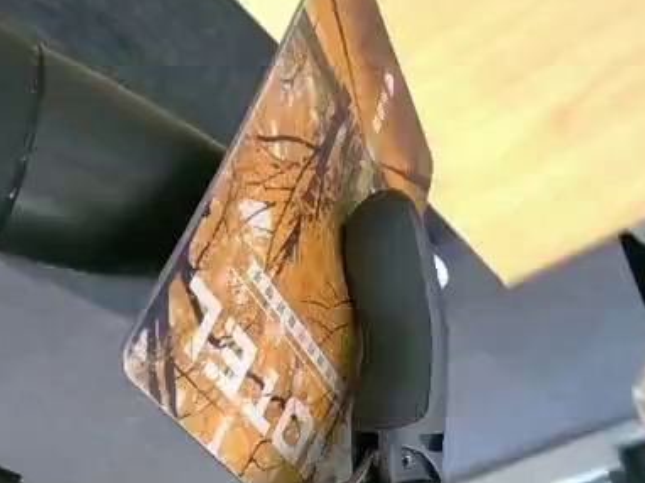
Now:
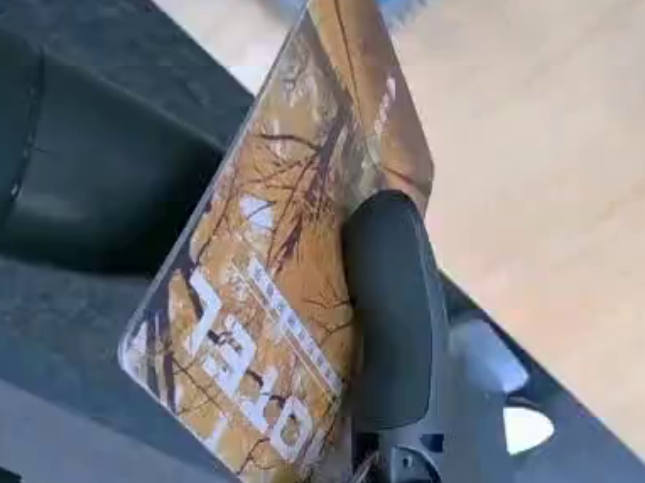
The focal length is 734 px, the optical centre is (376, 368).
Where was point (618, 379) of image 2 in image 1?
[434, 144]
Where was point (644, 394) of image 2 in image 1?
[463, 165]
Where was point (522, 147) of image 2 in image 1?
out of view
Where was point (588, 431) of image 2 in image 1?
[480, 278]
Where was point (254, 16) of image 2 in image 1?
out of view
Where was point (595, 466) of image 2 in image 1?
[486, 314]
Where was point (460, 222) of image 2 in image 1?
out of view
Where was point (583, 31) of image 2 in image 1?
out of view
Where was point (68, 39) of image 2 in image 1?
out of view
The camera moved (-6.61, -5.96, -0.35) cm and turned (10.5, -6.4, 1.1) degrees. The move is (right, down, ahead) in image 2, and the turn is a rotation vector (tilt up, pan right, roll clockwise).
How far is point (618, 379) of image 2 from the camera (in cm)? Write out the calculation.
In image 1: (434, 144)
Lens distortion: small
Without the rotation = (434, 144) rotated by (-10.5, 6.4, -1.1) degrees = (511, 281)
Disparity in x = 511 − 618 = -107 px
Pixels from centre = 511 − 376 = 135 px
Depth = (focal length × move right − pixels from centre × move ahead) / disparity = (734 × (-6.61) − 135 × (-0.35)) / (-107) = (-4851.74 − (-47.25)) / (-107) = -4804.49 / (-107) = 44.9 cm
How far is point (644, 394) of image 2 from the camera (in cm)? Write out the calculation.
In image 1: (463, 165)
Lens distortion: small
Without the rotation = (463, 165) rotated by (-10.5, 6.4, -1.1) degrees = (541, 300)
Disparity in x = 541 − 644 = -103 px
Pixels from centre = 541 − 376 = 165 px
Depth = (focal length × move right − pixels from centre × move ahead) / disparity = (734 × (-6.61) − 165 × (-0.35)) / (-103) = (-4851.74 − (-57.75)) / (-103) = -4793.99 / (-103) = 46.5 cm
